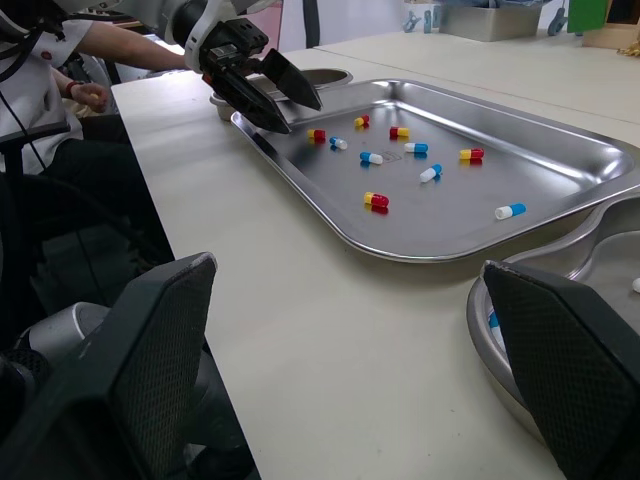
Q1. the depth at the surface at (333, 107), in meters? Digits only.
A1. 0.426

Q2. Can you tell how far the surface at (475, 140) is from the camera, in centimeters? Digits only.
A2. 34.6

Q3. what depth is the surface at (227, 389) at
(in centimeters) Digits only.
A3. 16.3

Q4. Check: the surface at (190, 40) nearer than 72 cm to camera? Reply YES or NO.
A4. YES

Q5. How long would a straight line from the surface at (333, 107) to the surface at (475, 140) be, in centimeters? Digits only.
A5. 15.9

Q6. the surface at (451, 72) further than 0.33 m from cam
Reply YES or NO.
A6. YES

